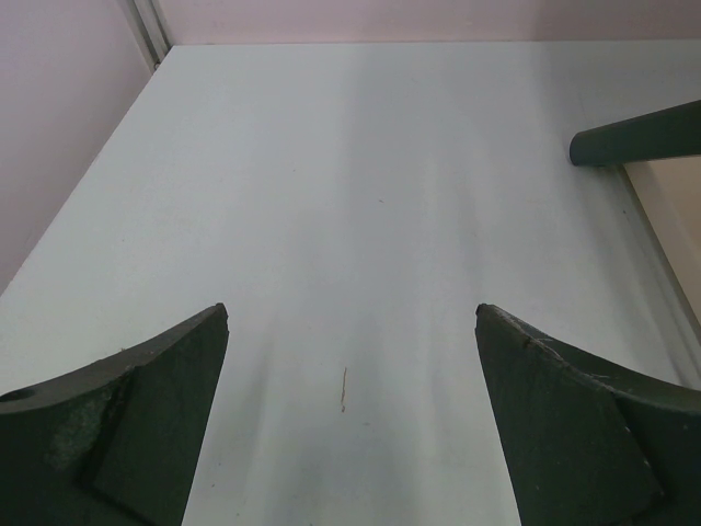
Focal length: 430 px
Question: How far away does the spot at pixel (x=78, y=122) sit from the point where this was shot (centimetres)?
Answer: 39.1

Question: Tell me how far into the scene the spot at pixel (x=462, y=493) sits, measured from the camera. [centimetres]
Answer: 19.3

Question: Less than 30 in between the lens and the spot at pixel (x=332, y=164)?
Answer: yes

